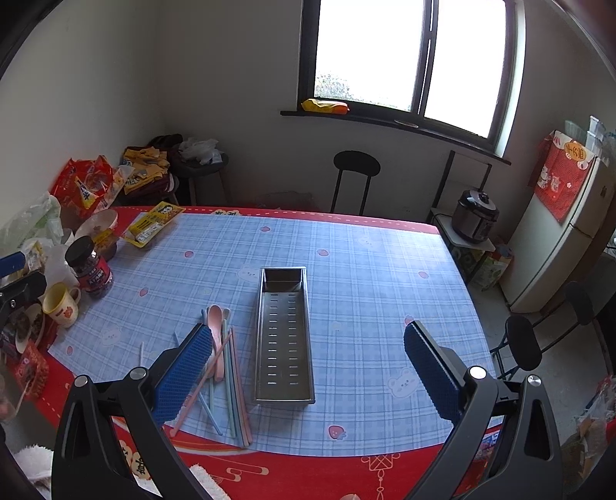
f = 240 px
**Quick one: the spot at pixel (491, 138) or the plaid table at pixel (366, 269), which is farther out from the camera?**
The spot at pixel (491, 138)

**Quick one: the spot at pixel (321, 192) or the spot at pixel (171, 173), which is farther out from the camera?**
The spot at pixel (321, 192)

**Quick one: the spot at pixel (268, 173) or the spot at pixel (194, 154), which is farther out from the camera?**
The spot at pixel (268, 173)

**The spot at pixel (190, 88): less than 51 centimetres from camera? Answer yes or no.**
No

